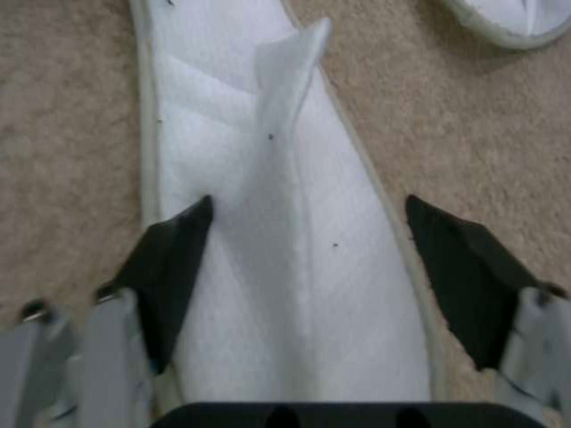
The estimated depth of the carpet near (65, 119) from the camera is 11.6 centimetres.
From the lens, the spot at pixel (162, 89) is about 13.7 centimetres away.
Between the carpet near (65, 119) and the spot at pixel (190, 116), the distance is 5.0 centimetres.
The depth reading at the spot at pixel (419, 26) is 21.5 centimetres.
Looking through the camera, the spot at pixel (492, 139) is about 19.5 centimetres away.
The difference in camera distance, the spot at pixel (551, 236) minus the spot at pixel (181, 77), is 3.8 centimetres.
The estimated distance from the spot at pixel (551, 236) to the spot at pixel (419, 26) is 13.9 centimetres.
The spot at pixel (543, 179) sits 19.7 centimetres from the camera.
